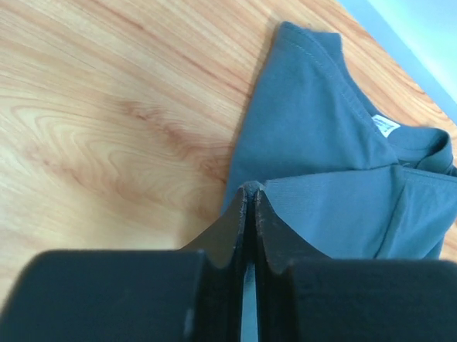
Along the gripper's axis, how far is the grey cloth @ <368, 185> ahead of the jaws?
I'd say 5 centimetres.
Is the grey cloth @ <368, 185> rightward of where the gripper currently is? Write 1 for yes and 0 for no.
1
